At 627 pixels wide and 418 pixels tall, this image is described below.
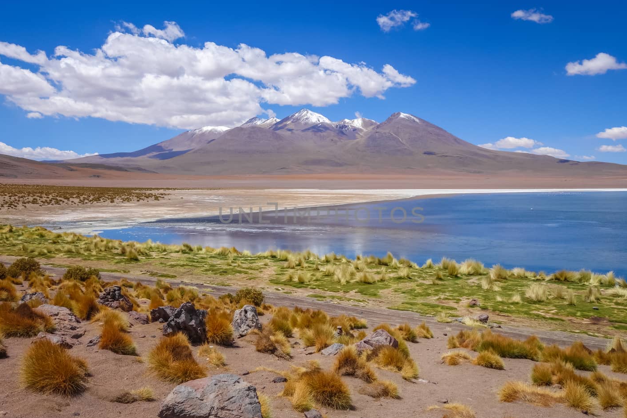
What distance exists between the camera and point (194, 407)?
14.2 feet

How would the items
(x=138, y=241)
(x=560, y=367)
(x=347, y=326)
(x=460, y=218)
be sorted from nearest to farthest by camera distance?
(x=560, y=367), (x=347, y=326), (x=138, y=241), (x=460, y=218)

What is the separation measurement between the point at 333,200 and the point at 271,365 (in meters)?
49.4

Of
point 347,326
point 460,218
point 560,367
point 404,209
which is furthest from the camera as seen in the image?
point 404,209

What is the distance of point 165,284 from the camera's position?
12594 millimetres

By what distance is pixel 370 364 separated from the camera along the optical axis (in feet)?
22.6

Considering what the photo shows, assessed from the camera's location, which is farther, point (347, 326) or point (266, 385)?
point (347, 326)

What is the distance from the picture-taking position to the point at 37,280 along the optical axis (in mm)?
10952

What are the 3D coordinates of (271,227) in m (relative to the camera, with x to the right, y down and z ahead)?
(-2.88, 1.30, 31.99)

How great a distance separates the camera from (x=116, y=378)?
211 inches

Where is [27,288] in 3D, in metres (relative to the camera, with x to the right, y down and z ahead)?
(-6.53, 1.82, 10.67)

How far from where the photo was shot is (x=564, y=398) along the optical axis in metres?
5.87

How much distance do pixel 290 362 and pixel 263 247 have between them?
674 inches

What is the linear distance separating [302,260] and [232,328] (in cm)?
987

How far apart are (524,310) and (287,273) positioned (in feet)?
24.7

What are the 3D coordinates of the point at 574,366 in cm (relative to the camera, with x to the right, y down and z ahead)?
(416, 251, 731)

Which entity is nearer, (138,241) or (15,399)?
(15,399)

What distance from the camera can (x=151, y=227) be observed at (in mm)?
32149

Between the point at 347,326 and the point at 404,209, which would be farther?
the point at 404,209

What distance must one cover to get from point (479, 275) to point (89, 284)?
12.0 m

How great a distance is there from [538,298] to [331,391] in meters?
9.15

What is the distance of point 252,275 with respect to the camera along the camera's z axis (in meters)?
15.7

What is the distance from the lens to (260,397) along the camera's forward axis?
502 cm
